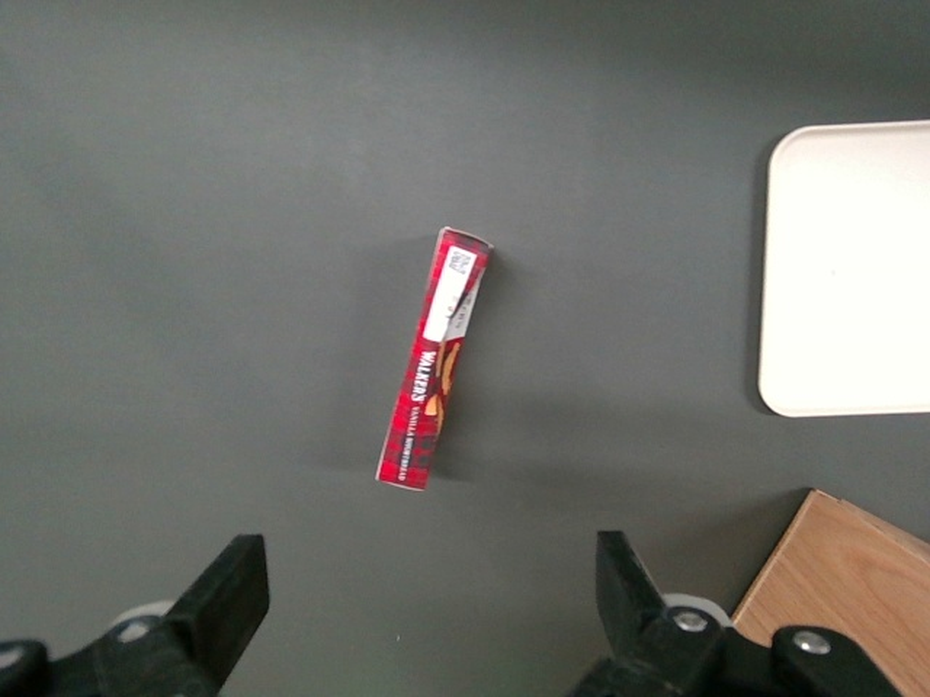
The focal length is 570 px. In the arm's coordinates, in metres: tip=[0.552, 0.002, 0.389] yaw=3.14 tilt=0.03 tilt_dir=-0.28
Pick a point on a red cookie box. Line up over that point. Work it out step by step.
Red cookie box: at (433, 363)
Where the gripper would land: (463, 347)
Gap right in the picture: about -0.022 m
Gap up in the picture: about 0.000 m
Picture right, in the arm's axes = (cos(yaw), sin(yaw)) = (cos(3.14), sin(3.14)) = (-1.000, 0.002)
Picture up, in the arm's axes = (-sin(yaw), cos(yaw)) = (-0.002, -1.000)
Move = gap right * picture right + gap up * picture up = -0.022 * (-1.000, 0.002) + 0.000 * (-0.002, -1.000) = (0.022, 0.000) m
New position = tip + move = (0.552, 0.002) + (0.022, 0.000) = (0.574, 0.002) m
Length of the move = sqrt(0.022^2 + 0.000^2) = 0.022 m
Lined up before the move (within 0.02 m)? 0.022 >= 0.02, so no
